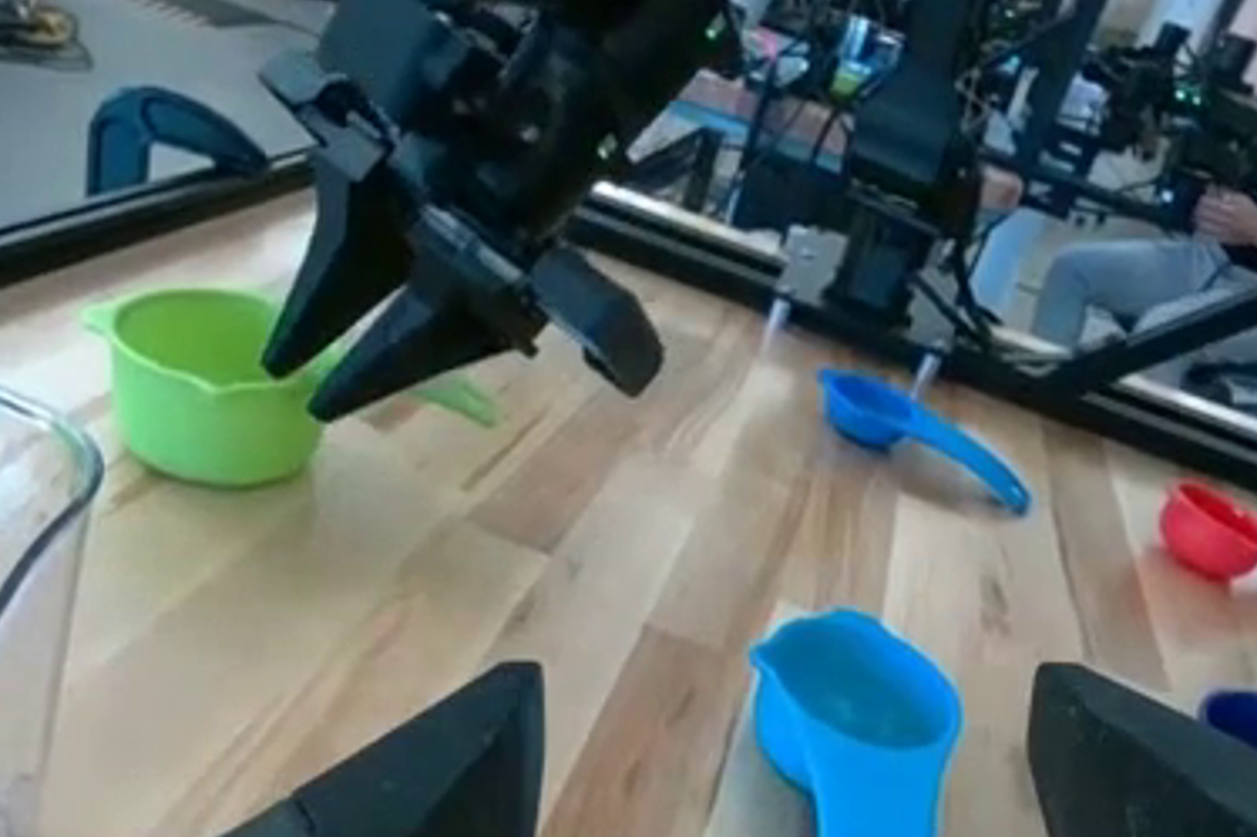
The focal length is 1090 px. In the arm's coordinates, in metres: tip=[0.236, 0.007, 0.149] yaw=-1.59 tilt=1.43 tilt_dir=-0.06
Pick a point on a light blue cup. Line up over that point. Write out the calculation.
Light blue cup: pixel (855, 700)
Spot straight below the gripper: below the image
Error right in the image ≈ 0.083 m
Error up in the image ≈ 0.211 m
Image right, in the arm's axes = (cos(yaw), sin(yaw)) = (cos(-1.59), sin(-1.59)) = (-0.019, -1.000)
Image up, in the arm's axes = (-sin(yaw), cos(yaw)) = (1.000, -0.019)
Move = error right · image right + error up · image up = 0.083 · (-0.019, -1.000) + 0.211 · (1.000, -0.019) = (0.209, -0.087) m
Goal = tip + move = (0.236, 0.007) + (0.209, -0.087) = (0.445, -0.080) m
Distance to move = √(0.209² + (-0.087)²) = 0.226 m
Already lined up (within 0.02 m)? 0.226 ≥ 0.02, so no
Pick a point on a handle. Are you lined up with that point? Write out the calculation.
Handle: pixel (878, 784)
Spot straight below the gripper: below the image
Error right in the image ≈ 0.079 m
Error up in the image ≈ 0.156 m
Image right, in the arm's axes = (cos(yaw), sin(yaw)) = (cos(-1.59), sin(-1.59)) = (-0.019, -1.000)
Image up, in the arm's axes = (-sin(yaw), cos(yaw)) = (1.000, -0.019)
Move = error right · image right + error up · image up = 0.079 · (-0.019, -1.000) + 0.156 · (1.000, -0.019) = (0.154, -0.082) m
Goal = tip + move = (0.236, 0.007) + (0.154, -0.082) = (0.390, -0.075) m
Distance to move = √(0.154² + (-0.082)²) = 0.174 m
Lined up (within 0.02 m)? 0.174 ≥ 0.02, so no
